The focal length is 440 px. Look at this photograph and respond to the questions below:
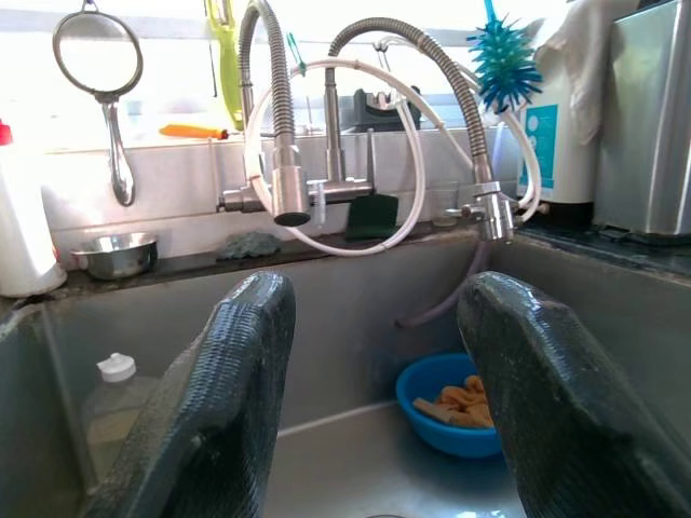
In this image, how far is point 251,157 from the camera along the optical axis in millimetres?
461

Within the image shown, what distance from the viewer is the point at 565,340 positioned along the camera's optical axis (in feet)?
0.21

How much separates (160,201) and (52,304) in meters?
0.15

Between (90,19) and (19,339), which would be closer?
(19,339)

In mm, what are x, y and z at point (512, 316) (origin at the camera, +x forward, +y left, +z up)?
(75, -29, -11)

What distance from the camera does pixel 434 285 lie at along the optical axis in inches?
22.35

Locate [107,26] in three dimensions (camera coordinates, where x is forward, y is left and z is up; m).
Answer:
(0.444, 0.243, 0.232)

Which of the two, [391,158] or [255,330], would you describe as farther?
[391,158]

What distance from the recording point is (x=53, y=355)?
40.8 centimetres

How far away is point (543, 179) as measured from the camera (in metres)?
0.56

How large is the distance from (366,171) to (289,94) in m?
0.26

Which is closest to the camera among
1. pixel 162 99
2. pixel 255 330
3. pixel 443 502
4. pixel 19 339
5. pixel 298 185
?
pixel 255 330

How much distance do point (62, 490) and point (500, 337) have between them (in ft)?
1.50

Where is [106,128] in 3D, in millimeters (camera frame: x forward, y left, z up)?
(464, 256, 133)

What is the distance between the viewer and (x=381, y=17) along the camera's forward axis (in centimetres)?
43.4

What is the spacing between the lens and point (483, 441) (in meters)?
0.46

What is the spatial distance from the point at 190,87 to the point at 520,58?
0.37 meters

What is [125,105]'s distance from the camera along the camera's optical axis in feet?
1.62

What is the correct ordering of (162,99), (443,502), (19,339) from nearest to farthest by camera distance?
(19,339) → (443,502) → (162,99)

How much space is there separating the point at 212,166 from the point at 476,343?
0.46 m

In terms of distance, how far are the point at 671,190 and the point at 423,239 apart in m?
0.26

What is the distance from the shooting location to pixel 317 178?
0.53 metres

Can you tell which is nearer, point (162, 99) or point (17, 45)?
point (17, 45)
